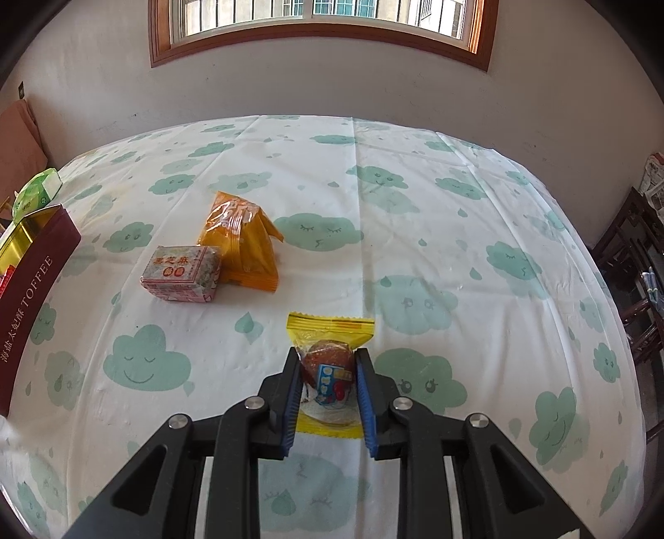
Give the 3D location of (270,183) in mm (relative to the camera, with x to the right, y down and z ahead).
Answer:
(-57, -105, 239)

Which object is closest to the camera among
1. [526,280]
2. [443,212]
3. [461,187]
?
[526,280]

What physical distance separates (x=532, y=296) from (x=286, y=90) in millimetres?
1135

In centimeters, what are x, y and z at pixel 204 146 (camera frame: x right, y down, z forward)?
(-18.6, -21.3, 31.2)

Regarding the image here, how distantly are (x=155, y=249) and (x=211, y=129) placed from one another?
331 millimetres

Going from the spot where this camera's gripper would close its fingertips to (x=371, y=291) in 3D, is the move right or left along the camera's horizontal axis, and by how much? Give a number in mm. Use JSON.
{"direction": "right", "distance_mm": 27}

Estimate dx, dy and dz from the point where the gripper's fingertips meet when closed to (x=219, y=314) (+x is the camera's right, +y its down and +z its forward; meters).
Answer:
(-0.067, -0.019, 0.016)

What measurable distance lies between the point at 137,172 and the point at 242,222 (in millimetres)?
294

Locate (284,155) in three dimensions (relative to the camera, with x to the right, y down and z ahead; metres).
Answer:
(-0.052, -0.161, 0.281)

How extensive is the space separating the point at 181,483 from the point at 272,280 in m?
0.128

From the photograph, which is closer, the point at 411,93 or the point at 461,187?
the point at 461,187

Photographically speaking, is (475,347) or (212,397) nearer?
(212,397)

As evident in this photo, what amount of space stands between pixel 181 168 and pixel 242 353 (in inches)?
10.74

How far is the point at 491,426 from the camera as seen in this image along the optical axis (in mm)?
58

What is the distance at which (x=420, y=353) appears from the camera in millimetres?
137

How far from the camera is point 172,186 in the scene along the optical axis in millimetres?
238

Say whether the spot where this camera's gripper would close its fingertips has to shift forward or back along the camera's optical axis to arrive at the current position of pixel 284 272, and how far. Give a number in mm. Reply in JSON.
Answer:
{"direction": "forward", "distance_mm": 39}

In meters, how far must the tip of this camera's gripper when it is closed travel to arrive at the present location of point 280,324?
0.035

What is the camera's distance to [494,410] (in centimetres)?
11.3

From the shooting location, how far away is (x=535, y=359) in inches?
5.19

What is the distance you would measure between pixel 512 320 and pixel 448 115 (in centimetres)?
111.3

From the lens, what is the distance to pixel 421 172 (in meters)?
0.276

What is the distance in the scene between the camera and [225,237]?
5.98 inches

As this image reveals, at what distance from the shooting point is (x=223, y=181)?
0.790 ft

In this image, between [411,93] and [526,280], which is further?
[411,93]

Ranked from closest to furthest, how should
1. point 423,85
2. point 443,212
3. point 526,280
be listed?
point 526,280 → point 443,212 → point 423,85

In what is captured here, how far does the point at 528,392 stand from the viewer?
0.386ft
